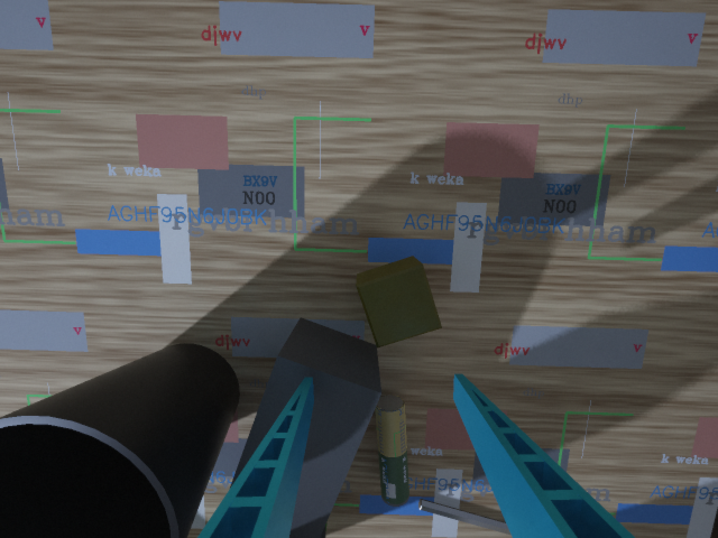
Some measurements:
Q1. camera to the hex key seen at (463, 516) longer than camera to the block seen at (333, 414)?
A1. Yes

Q2. Tell me how far into the scene point (240, 418) sits, measured from the camera.
A2. About 8.5 inches

Q3. What's the spatial distance between the battery seen at (393, 450) and the block seen at (333, 414)?
A3. About 2.7 inches

